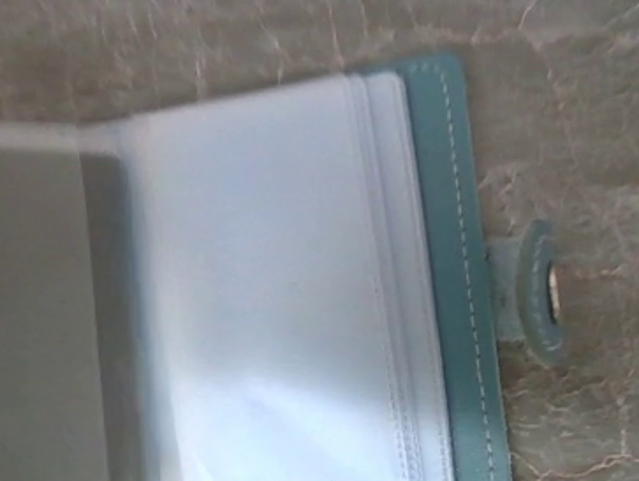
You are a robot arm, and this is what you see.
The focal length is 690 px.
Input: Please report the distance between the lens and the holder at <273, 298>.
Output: around 15.4 cm
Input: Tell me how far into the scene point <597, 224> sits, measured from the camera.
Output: around 14.8 cm
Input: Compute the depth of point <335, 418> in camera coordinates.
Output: around 14.9 cm
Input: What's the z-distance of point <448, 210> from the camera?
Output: around 14.9 cm
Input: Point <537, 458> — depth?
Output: around 14.8 cm
